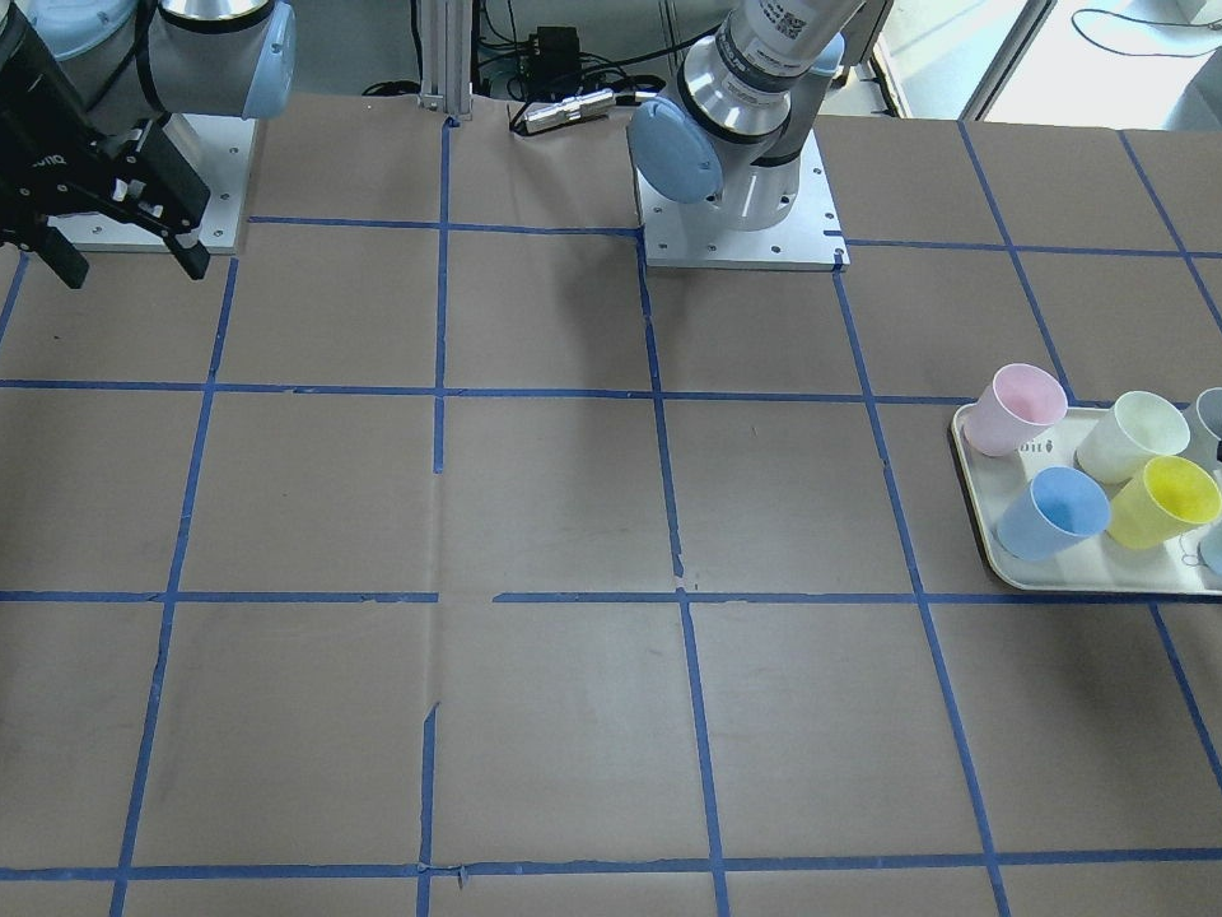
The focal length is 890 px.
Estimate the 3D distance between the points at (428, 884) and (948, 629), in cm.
54.4
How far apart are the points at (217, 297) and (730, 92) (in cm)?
60.0
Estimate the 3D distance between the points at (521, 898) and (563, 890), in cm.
3.6
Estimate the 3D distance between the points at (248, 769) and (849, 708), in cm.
54.4
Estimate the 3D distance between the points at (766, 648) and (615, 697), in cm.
15.5
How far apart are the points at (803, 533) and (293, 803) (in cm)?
55.3
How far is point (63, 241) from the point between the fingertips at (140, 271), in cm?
5.0
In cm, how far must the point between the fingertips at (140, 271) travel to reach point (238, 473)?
35.8
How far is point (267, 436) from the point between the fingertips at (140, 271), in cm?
37.0
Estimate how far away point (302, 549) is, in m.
0.873
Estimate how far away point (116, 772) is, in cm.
76.1
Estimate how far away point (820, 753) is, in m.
0.797
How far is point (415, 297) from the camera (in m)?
1.035
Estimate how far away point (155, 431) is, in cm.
93.3
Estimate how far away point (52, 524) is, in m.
0.873
